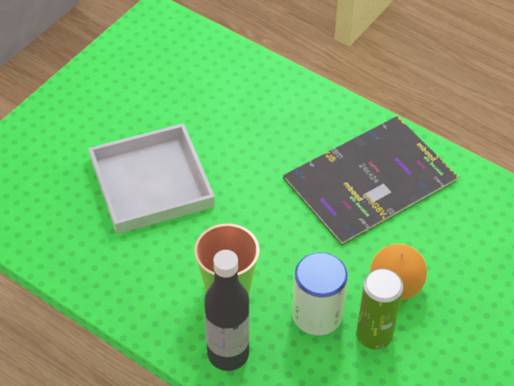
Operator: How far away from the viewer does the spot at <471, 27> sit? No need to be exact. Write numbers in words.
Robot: Eleven feet
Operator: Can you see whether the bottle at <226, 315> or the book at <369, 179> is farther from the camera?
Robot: The book
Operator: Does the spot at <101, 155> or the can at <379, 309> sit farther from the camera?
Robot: The spot at <101, 155>
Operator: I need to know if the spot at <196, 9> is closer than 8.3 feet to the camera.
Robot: Nope
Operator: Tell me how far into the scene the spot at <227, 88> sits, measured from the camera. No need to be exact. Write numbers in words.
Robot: Six feet
